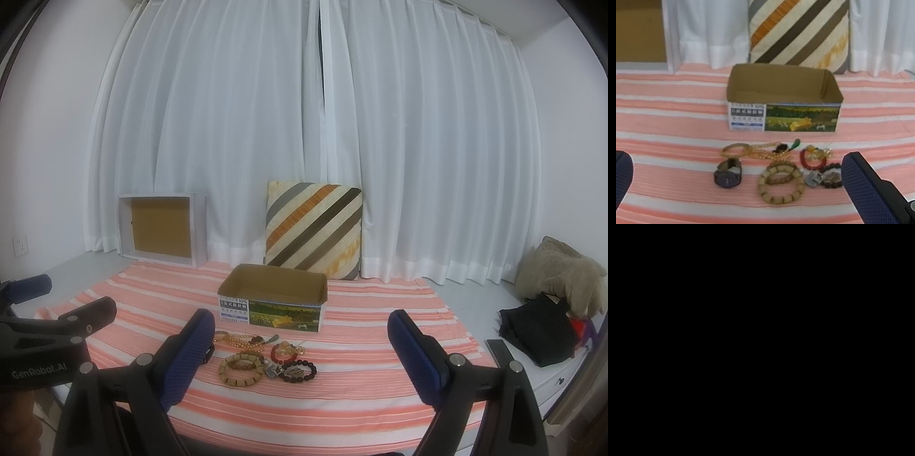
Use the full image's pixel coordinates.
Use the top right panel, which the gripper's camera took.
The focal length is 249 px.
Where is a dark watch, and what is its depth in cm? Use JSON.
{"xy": [729, 173], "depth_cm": 42.7}
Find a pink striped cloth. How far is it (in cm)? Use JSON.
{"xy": [658, 134], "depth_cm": 58.1}
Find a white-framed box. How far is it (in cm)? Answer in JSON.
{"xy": [623, 31], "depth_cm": 93.4}
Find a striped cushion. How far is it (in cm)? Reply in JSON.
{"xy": [799, 21], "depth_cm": 84.5}
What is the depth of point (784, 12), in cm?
84.4
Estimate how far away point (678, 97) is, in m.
0.75
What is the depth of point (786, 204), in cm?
39.9
